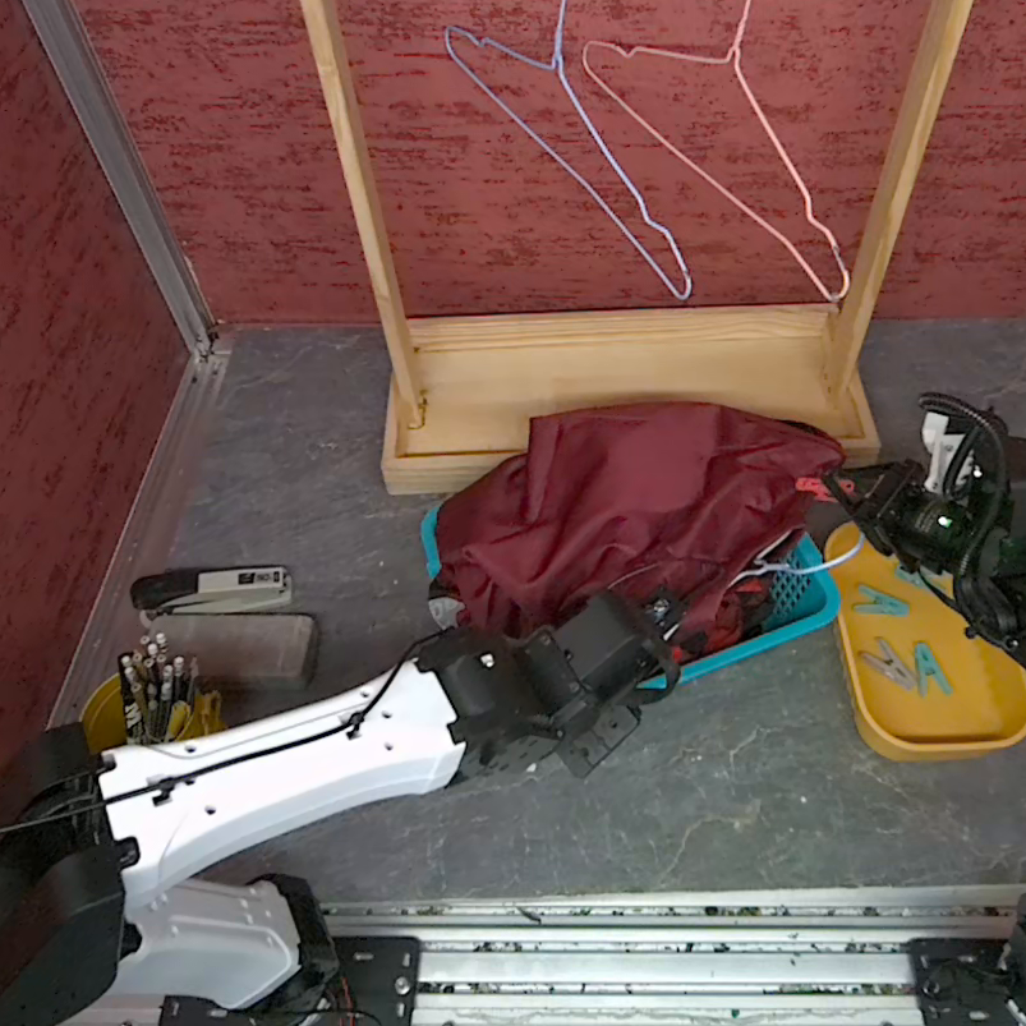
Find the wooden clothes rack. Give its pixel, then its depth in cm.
(450, 383), 117.9 cm
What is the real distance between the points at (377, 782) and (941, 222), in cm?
92.5
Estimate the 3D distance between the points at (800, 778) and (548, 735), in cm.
39.9
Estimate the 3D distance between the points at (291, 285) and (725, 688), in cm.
76.1
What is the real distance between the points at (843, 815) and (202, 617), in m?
0.654
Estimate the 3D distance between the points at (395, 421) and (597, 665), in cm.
56.5
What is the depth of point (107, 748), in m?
0.448
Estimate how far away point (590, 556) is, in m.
0.831
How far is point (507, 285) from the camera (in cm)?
120.2
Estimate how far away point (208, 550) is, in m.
1.028
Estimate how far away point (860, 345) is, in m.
1.053
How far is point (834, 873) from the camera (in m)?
0.816
